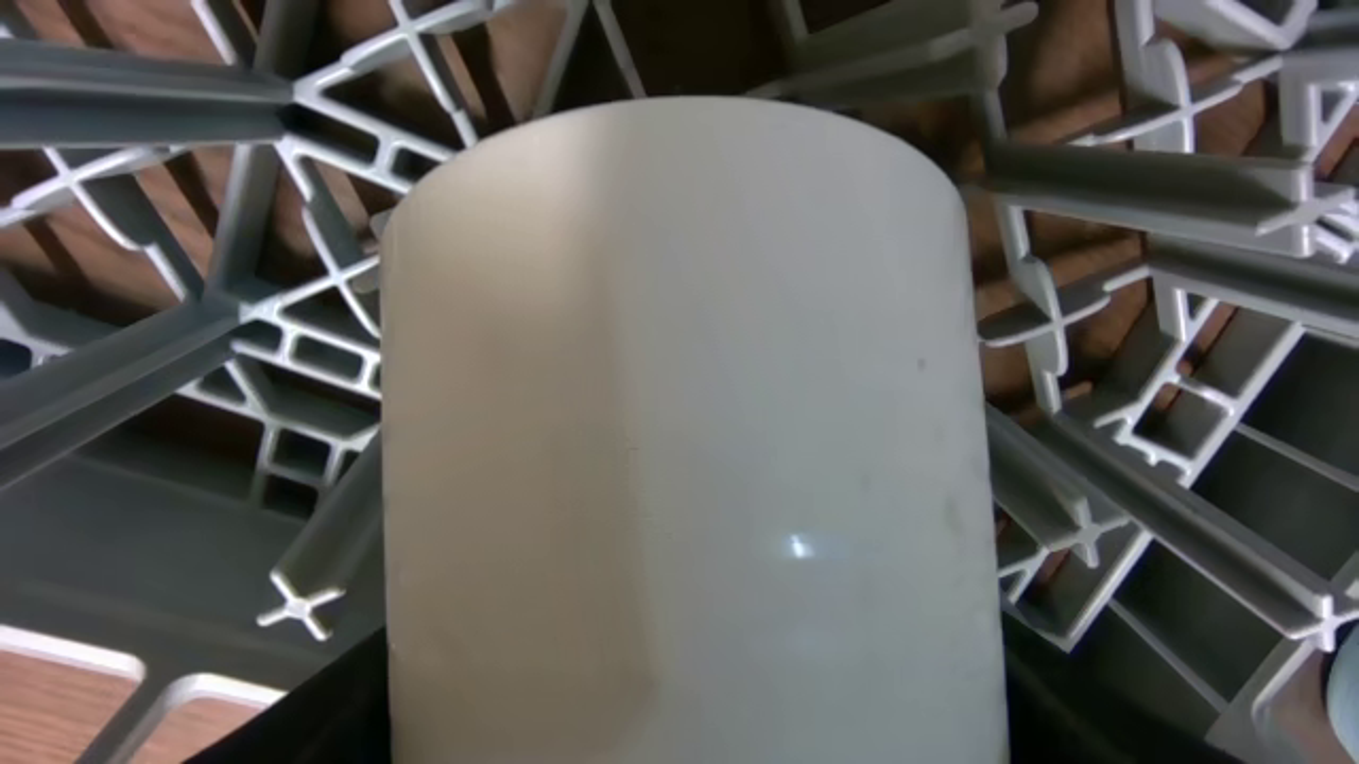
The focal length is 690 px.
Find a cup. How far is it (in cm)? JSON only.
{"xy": [680, 427], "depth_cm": 6.0}
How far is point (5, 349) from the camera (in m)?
0.163
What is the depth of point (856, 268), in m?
0.066
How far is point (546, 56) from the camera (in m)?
0.156
